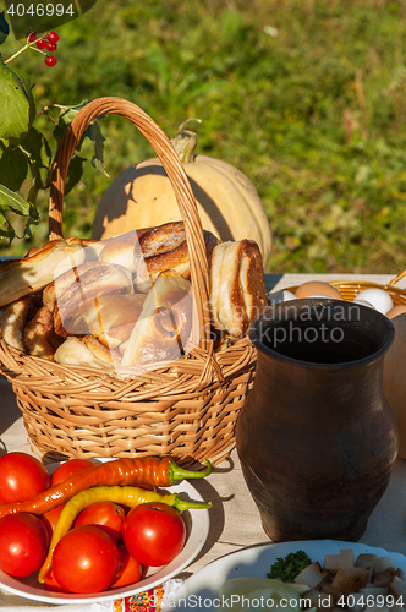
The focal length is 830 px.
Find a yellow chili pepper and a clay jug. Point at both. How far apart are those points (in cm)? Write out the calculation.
Yellow chili pepper: pixel (108, 496), depth ≈ 76.3 cm
Clay jug: pixel (317, 419), depth ≈ 69.6 cm
Gap across the image ≈ 19.9 cm
Depth gap = 76.3 - 69.6 = 6.7 cm
Distance = sqrt(gap across the image^2 + depth gap^2) = sqrt(19.9^2 + 6.7^2) = 21.0 cm
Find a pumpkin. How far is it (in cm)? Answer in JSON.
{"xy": [162, 207], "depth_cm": 113.7}
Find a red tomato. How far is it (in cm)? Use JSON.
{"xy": [86, 561], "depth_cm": 68.1}
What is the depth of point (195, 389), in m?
0.79
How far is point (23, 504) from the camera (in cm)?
75.0
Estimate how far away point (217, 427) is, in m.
0.85
